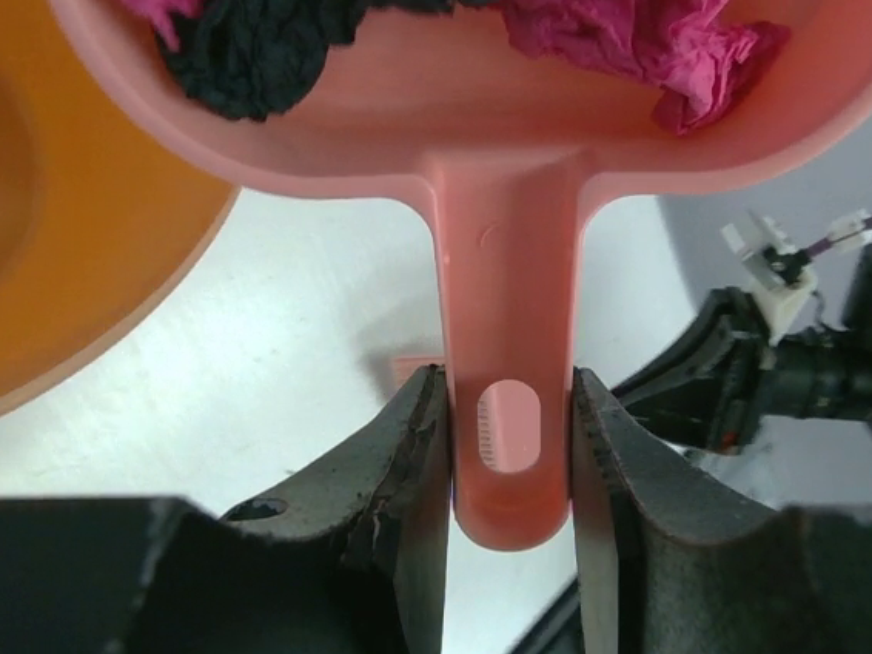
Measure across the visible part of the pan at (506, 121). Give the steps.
Real size ≈ 10.7 cm
Opposite edges: (499, 17), (499, 549)
Apparent size = 549 - 17 = 532 px
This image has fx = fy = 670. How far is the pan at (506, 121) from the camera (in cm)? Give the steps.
Distance = focal length * real size / apparent size = 670 * 10.7 / 532 = 13.5 cm
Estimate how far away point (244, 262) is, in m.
0.43
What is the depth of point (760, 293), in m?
0.41
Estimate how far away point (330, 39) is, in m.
0.12
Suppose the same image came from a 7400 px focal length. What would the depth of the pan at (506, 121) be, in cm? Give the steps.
Distance = focal length * real size / apparent size = 7400 * 10.7 / 532 = 148.8 cm
